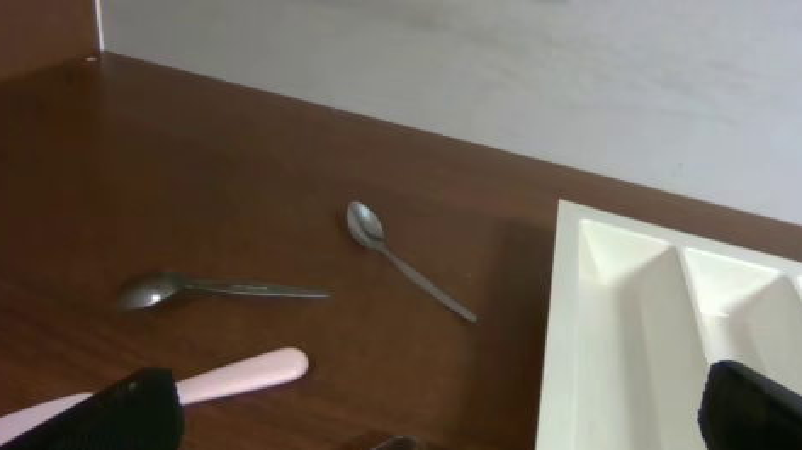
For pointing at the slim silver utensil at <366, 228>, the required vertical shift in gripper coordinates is down.
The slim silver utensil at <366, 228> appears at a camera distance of 431 millimeters.
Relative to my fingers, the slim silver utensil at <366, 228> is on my left.
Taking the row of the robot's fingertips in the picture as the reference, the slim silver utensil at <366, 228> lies above it.
